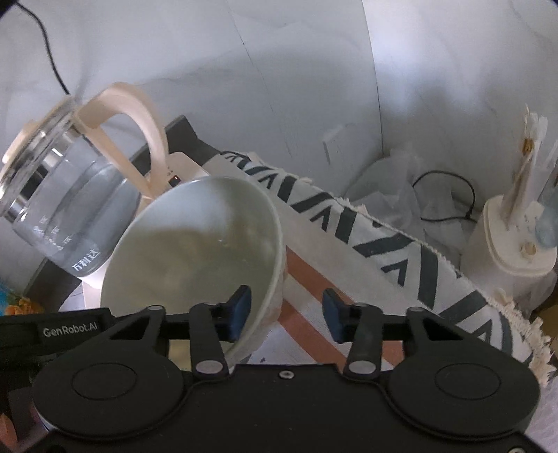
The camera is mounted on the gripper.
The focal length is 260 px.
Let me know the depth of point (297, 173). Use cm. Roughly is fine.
About 67 cm.
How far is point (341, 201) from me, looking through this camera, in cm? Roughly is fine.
Estimated at 24 cm.
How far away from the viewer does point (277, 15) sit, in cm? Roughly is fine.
The camera is 38 cm from point (277, 15).
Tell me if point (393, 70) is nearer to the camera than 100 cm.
yes
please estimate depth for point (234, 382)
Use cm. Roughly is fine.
Estimated at 5 cm.
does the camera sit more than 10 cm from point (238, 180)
yes
